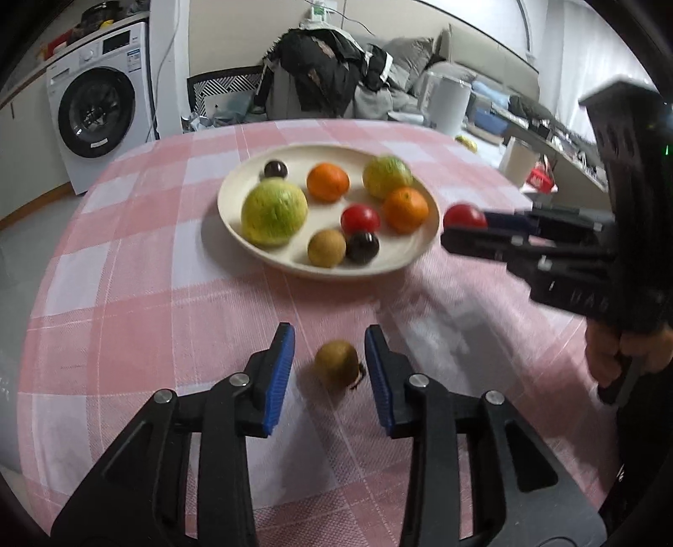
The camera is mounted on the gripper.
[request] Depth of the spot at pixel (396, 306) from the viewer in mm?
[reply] 175
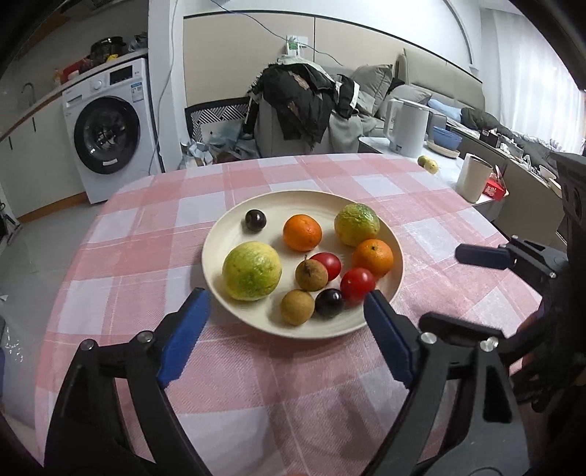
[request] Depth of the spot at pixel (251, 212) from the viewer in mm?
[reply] 252
